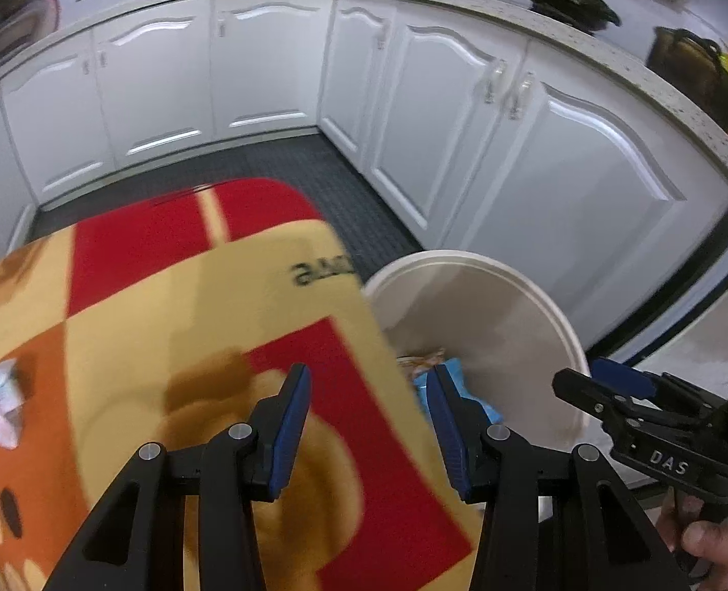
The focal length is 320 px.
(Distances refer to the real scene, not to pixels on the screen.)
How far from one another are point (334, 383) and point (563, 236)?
53.5 cm

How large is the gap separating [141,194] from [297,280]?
116.1cm

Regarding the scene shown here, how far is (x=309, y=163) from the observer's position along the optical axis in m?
1.173

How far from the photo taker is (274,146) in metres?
1.224

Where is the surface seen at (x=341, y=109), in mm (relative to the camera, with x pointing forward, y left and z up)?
(1074, 88, 725)

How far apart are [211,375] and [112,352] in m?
0.071

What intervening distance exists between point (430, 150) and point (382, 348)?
2.349 feet

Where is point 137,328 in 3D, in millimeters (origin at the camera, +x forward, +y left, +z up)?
(157, 140, -20)

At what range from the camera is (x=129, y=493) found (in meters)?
0.048

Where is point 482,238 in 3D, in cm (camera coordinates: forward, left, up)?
(69.5, -27.8, 13.4)

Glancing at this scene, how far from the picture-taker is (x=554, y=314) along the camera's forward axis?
12.44 inches

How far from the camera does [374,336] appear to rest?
188 millimetres

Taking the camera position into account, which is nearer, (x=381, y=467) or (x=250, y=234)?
(x=381, y=467)

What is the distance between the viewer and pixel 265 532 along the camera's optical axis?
0.112m

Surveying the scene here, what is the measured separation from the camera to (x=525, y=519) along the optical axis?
1.80 inches

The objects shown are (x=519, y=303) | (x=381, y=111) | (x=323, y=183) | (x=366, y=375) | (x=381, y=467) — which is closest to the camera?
(x=381, y=467)

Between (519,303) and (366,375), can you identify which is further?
(519,303)

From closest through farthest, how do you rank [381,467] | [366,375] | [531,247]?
[381,467] → [366,375] → [531,247]

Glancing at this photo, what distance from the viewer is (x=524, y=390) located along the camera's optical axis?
359 millimetres

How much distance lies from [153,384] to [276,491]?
12.2cm

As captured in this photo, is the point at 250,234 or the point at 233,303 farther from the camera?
the point at 250,234

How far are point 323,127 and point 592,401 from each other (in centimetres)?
140.5

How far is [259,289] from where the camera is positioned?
18.9 cm
